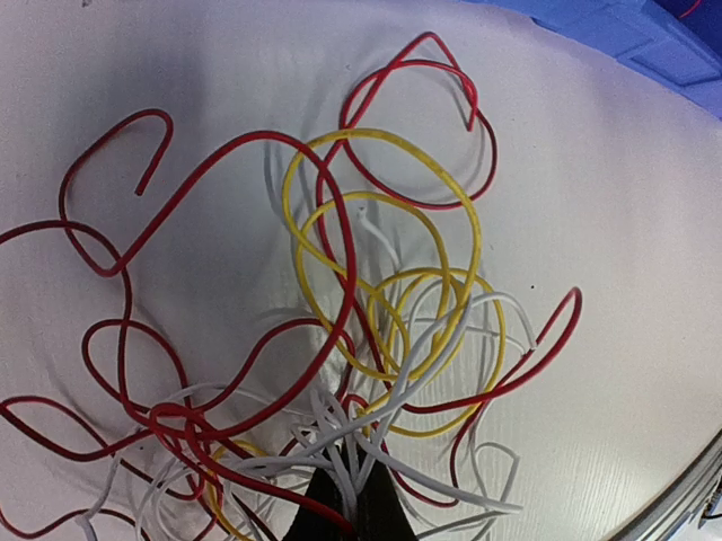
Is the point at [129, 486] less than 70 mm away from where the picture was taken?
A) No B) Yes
A

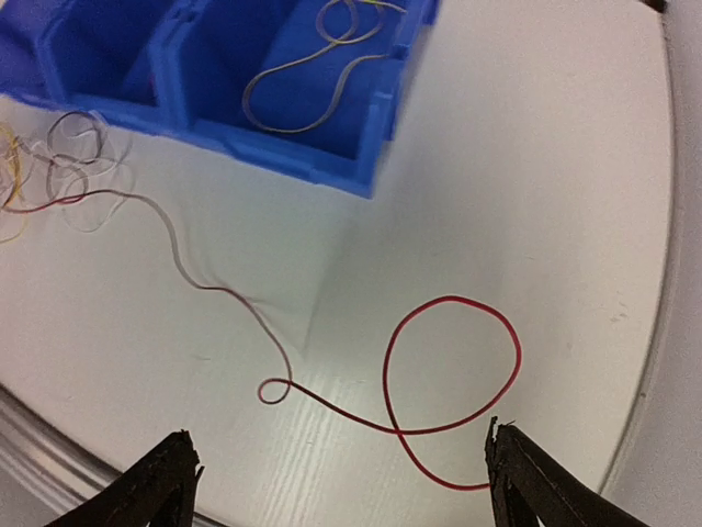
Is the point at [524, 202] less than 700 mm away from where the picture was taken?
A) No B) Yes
B

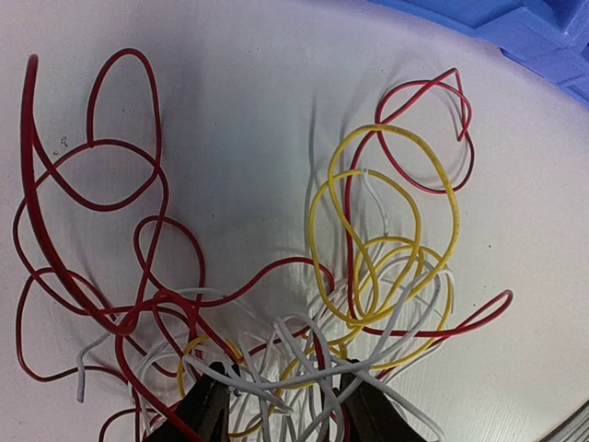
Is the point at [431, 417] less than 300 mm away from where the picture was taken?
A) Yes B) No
A

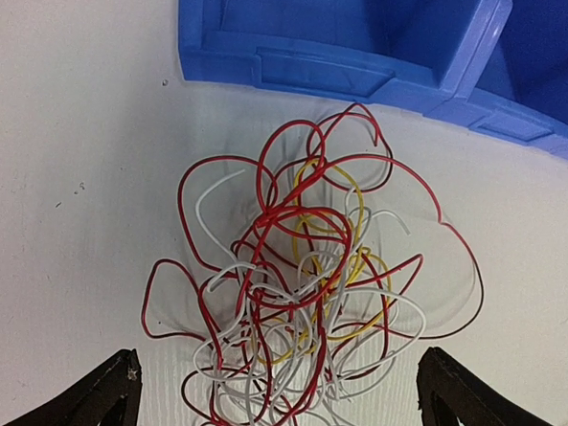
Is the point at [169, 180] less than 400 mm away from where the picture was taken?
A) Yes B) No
A

